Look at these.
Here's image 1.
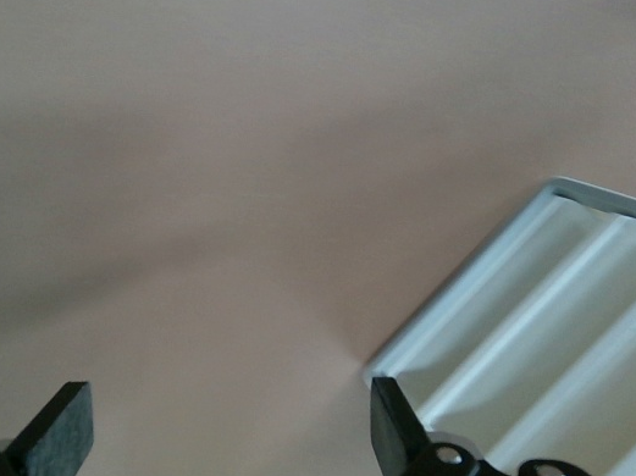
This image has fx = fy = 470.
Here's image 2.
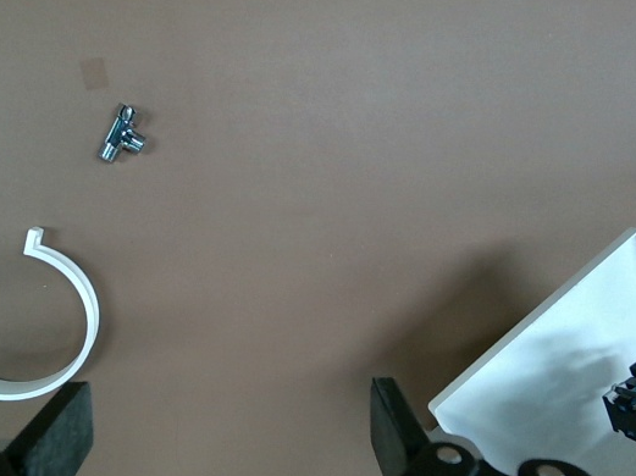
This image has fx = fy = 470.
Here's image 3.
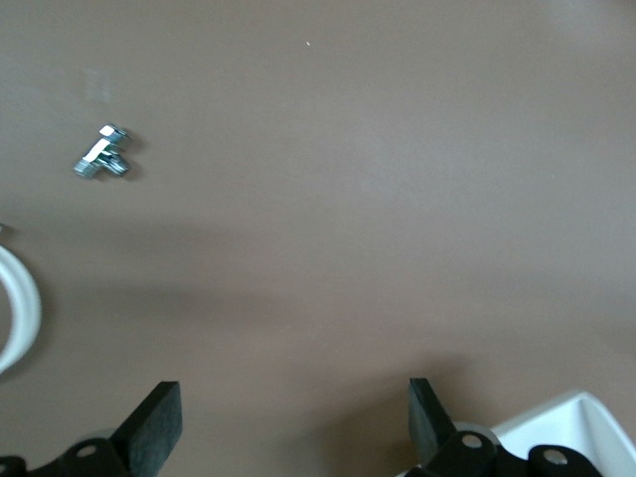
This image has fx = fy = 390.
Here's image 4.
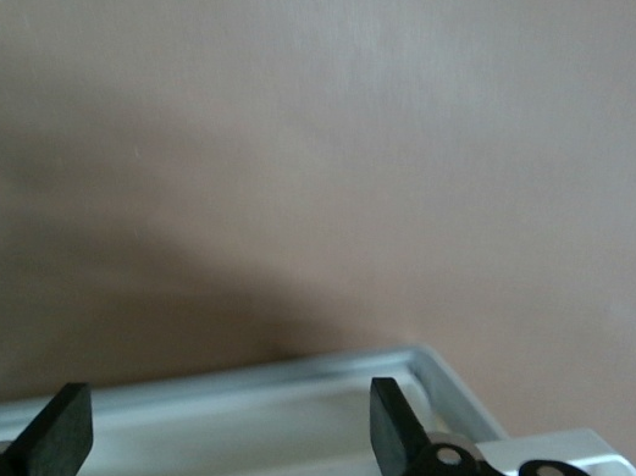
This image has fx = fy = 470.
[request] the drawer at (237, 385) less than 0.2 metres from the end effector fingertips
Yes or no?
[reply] yes
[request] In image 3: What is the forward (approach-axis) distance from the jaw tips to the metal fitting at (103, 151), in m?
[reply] 0.216
